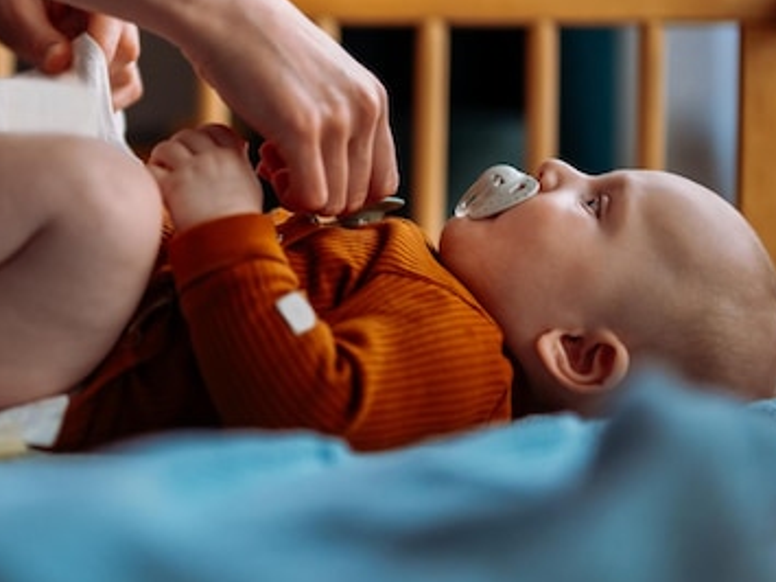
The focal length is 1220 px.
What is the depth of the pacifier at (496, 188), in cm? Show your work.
Edge pixels: (454, 215), (532, 176)
Physical size ~ 4.9 cm
Size in the image = sqrt((532 - 454)**2 + (215 - 176)**2) = 87 px
Distance from the camera = focal length * physical size / size in the image = 1220 * 4.9 / 87 = 68.7 cm
